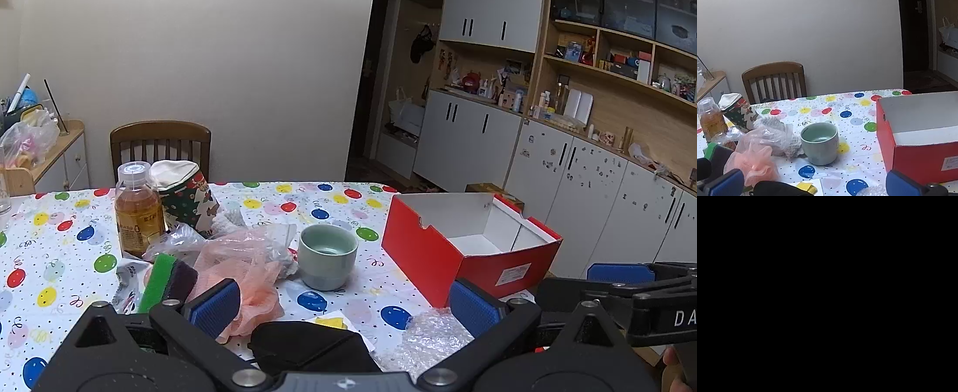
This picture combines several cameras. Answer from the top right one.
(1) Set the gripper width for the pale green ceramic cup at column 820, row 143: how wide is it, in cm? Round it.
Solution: 8cm.
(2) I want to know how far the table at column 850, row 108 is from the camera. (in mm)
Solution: 743mm.
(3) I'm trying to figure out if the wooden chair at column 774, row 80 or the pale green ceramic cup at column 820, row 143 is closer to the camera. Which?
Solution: The pale green ceramic cup.
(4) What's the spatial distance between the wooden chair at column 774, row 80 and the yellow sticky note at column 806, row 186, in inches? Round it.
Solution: 47in.
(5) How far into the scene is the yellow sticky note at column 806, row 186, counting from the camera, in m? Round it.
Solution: 0.43m.
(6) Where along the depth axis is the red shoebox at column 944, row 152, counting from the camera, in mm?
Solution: 343mm.
